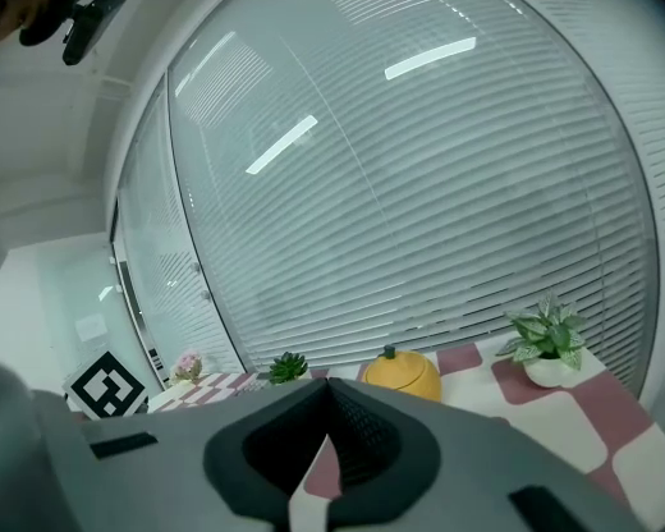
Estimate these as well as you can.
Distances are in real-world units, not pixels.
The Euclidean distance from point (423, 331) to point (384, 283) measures 116mm.
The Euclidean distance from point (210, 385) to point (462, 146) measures 863mm.
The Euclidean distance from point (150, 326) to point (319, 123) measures 1528mm.
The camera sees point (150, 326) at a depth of 979mm.
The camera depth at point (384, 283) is 339mm.
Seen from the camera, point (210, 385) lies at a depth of 489mm.
